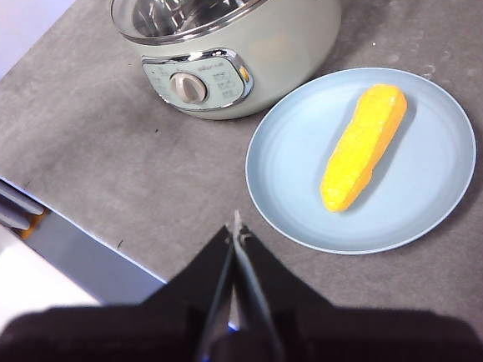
<question>The knob at (187, 86) — how wide is it in reality? Answer in a sentence.</question>
<answer>The knob at (187, 86) has a width of 3.9 centimeters.</answer>
<question>Compute the real length of the yellow corn at (381, 107). Answer in a sentence.</question>
<answer>In real life, the yellow corn at (381, 107) is about 13.1 centimeters long.</answer>
<question>What does the yellow corn at (381, 107) measure across? Answer in a sentence.</question>
<answer>For the yellow corn at (381, 107), the width is 3.8 centimeters.</answer>
<question>Checking: how far is the knob at (187, 86) from my camera right now? Answer in a sentence.</question>
<answer>The knob at (187, 86) appears at a camera distance of 38.3 centimeters.</answer>
<question>In the real world, how wide is the plate at (424, 172)? Answer in a sentence.</question>
<answer>In reality, the plate at (424, 172) is 19.6 centimeters wide.</answer>
